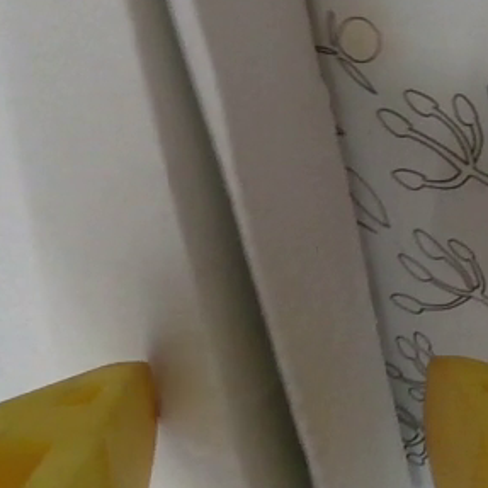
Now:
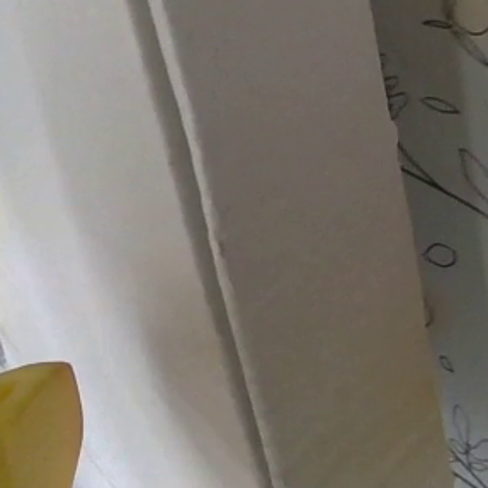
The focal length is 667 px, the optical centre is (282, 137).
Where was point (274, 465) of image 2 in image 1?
moved
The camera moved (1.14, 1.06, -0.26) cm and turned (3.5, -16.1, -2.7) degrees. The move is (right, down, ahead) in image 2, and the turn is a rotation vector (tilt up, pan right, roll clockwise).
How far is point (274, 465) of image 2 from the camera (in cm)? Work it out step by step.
Match in image 1: it moved, so can't triangulate
Estimated depth ≈ 8.2 cm
